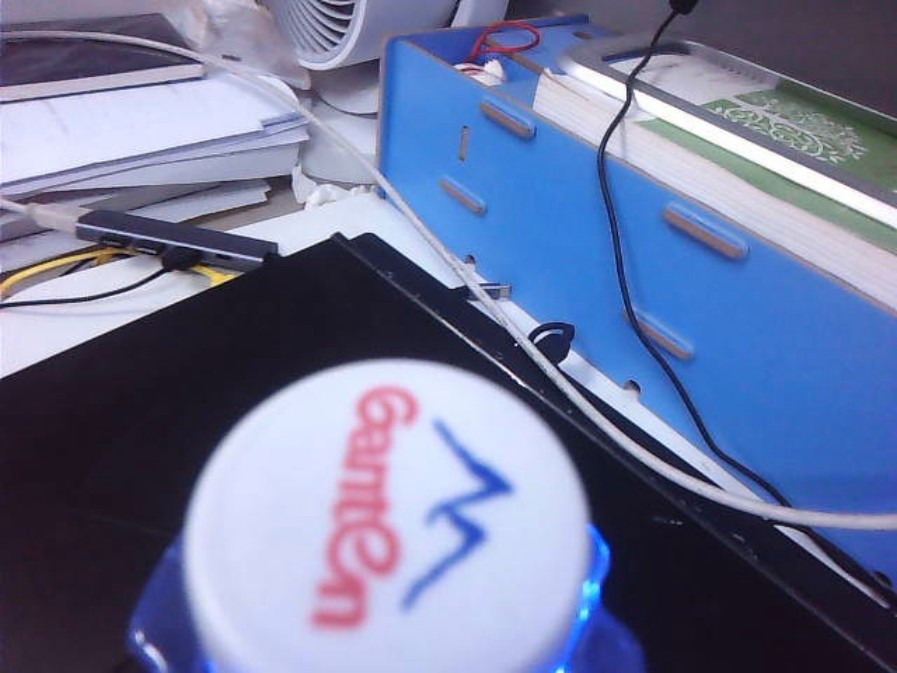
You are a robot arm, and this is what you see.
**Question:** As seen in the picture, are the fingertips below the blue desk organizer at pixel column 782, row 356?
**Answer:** yes

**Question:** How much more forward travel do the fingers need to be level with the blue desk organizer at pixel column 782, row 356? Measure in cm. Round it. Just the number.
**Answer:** 18

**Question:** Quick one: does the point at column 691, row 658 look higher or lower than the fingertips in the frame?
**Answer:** lower

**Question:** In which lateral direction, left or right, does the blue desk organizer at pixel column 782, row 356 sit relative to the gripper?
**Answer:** right

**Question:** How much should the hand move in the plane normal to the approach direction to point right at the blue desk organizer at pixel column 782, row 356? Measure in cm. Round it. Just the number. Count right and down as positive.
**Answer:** 15, 7

